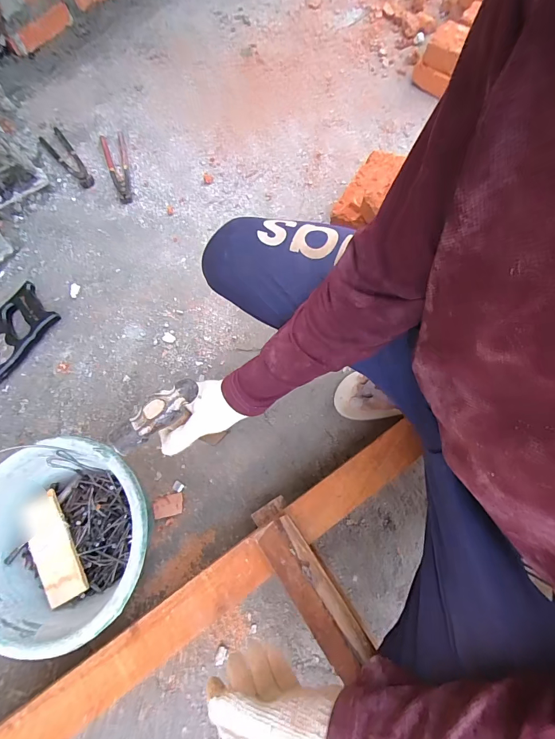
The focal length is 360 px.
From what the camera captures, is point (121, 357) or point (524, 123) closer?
point (524, 123)

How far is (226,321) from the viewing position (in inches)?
29.65

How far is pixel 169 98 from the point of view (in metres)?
0.956

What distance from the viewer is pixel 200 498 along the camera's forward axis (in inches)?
25.41

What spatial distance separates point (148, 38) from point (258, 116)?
0.468 metres

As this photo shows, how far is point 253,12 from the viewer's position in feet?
3.463

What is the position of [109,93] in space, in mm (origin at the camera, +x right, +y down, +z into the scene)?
(-451, -743, 966)

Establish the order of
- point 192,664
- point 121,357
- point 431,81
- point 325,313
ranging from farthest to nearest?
point 431,81 > point 121,357 > point 192,664 > point 325,313

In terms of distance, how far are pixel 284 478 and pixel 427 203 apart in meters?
0.506

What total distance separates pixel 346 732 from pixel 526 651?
167 millimetres

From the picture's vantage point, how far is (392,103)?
36.53 inches

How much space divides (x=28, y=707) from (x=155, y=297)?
2.179 ft

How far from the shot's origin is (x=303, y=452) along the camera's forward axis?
0.662 m

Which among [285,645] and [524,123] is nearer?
[524,123]

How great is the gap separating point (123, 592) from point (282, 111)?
1.073m

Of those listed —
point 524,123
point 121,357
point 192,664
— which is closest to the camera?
point 524,123

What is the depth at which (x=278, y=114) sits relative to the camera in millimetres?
919

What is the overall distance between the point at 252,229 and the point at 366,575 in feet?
1.852

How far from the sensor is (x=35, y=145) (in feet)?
2.764

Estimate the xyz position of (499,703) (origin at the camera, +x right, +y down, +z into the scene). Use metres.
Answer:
(0.166, 0.251, 0.269)

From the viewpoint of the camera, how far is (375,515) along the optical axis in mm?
624

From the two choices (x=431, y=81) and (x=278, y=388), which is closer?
(x=278, y=388)

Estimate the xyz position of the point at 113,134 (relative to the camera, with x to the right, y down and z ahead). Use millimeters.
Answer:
(-417, -596, 912)
